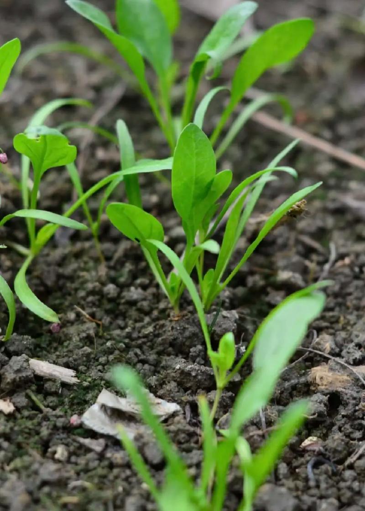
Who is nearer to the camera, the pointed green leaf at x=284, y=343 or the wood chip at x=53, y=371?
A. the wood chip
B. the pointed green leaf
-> B. the pointed green leaf
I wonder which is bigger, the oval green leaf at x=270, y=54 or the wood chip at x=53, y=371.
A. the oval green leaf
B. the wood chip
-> A. the oval green leaf
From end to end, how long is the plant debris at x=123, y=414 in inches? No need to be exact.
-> 1 inch
